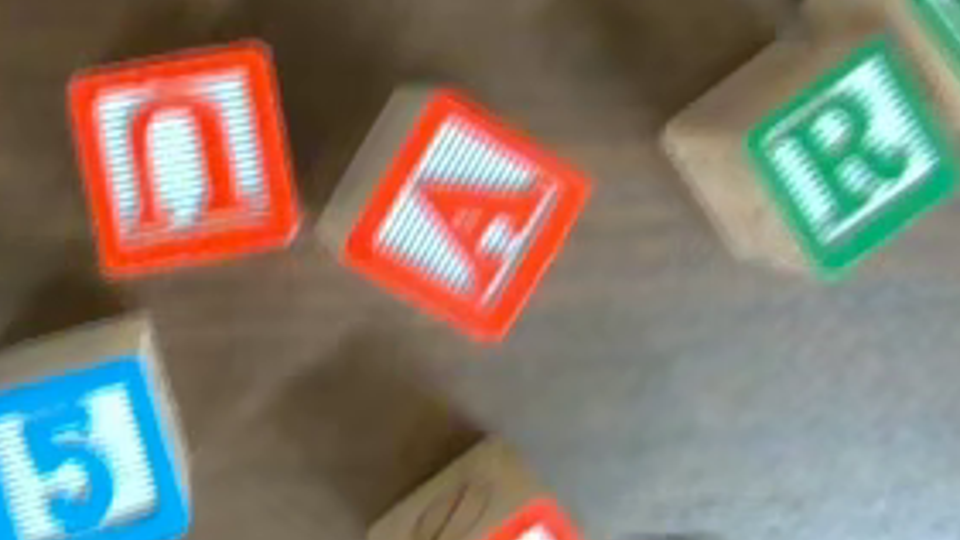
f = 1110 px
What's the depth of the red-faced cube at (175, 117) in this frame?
Approx. 16.4 centimetres

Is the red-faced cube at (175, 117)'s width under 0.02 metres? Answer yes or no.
No

